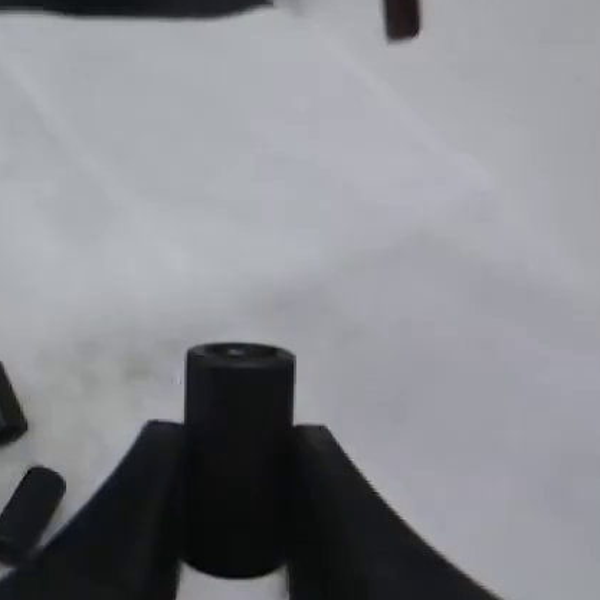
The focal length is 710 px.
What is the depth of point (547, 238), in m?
0.64
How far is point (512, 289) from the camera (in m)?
0.56
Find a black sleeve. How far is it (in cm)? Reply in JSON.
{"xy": [241, 403], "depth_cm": 10.3}
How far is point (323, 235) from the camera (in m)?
0.50
